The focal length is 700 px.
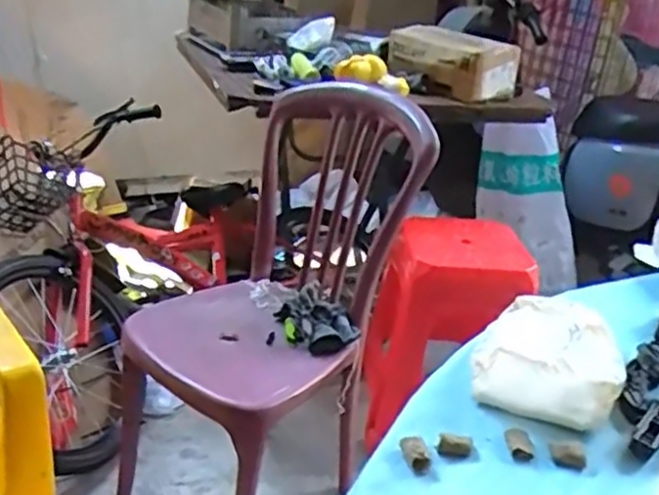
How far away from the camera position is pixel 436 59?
1.930 meters

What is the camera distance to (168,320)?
54.78 inches

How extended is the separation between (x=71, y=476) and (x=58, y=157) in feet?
2.871

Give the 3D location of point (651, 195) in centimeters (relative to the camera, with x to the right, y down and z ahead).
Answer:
(106.4, -17.2, 235.2)

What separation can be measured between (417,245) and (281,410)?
25.48 inches

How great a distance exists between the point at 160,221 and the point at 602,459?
8.491 feet

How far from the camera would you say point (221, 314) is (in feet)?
4.682

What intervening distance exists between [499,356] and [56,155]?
1685mm

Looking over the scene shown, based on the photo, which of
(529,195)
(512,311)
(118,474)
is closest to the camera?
(512,311)

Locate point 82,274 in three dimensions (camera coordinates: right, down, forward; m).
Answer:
(-0.638, 0.069, 1.801)

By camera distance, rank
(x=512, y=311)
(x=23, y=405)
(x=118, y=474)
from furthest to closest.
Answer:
(x=118, y=474), (x=23, y=405), (x=512, y=311)

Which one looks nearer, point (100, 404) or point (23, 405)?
point (23, 405)

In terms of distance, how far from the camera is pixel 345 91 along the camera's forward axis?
1.439 m

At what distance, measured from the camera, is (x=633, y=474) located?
1.603 ft

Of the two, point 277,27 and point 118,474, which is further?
point 277,27

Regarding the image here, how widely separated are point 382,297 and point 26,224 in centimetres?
99.4

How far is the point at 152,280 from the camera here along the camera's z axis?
8.218 feet

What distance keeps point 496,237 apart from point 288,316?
0.634m

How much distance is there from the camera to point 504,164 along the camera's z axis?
2389 mm

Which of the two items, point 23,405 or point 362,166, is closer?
point 23,405

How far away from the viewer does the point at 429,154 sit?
1270 mm

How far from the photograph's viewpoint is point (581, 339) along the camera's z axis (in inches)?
22.71

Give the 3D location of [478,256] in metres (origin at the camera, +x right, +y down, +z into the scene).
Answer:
(0.350, 0.022, 1.660)
